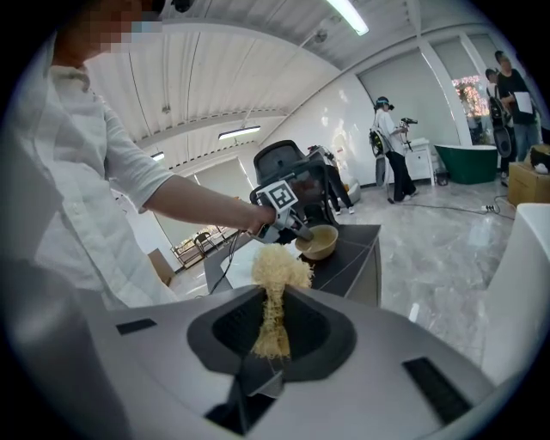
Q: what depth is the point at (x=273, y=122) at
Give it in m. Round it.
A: About 3.51 metres.
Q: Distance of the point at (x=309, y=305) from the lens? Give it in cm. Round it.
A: About 7 centimetres.
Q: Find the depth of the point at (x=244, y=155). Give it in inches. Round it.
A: About 175 inches.
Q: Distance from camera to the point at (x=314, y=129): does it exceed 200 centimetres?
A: Yes.
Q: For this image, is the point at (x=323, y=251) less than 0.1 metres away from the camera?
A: No.
